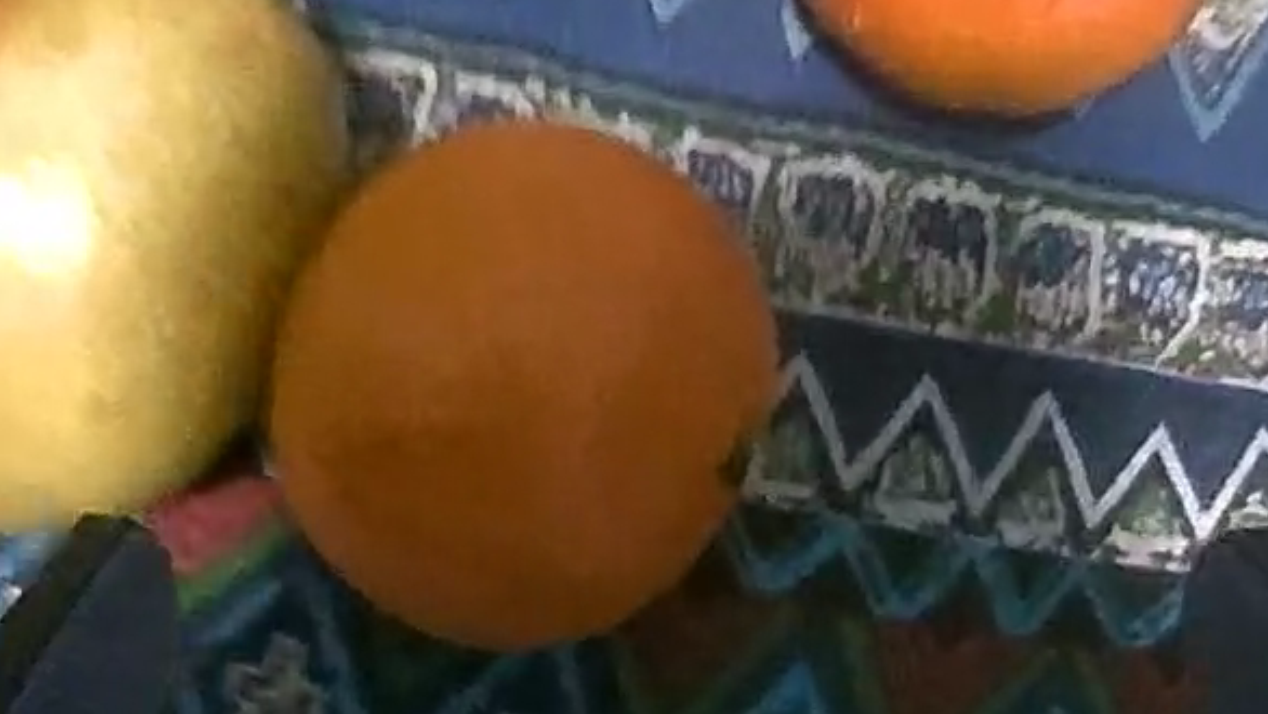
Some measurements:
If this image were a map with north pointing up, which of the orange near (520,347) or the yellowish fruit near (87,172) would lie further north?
The yellowish fruit

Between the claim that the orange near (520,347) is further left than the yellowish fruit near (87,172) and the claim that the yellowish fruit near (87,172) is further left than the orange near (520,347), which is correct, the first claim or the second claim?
The second claim

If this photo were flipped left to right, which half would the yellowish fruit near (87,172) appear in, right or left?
Right

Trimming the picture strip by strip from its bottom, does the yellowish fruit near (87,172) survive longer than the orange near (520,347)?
Yes

